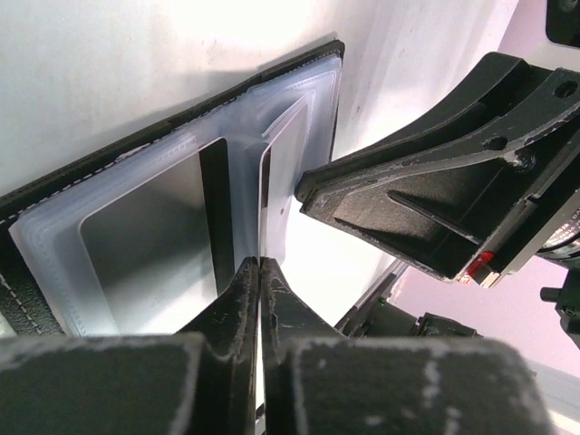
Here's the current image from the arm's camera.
What's the range from the camera to the point at column 65, row 251?

9.0cm

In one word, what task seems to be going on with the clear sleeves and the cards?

Inserting

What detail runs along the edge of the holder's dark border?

A line of pale stitching runs along the border.

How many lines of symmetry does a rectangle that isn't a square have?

A rectangle that isn't a square has two lines of symmetry.

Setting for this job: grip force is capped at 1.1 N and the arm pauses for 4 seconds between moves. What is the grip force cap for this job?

1.1 N

please estimate depth for the silvery-grey credit card seen at column 140, row 245

11.4cm

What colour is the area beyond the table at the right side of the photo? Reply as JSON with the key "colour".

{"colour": "pink"}

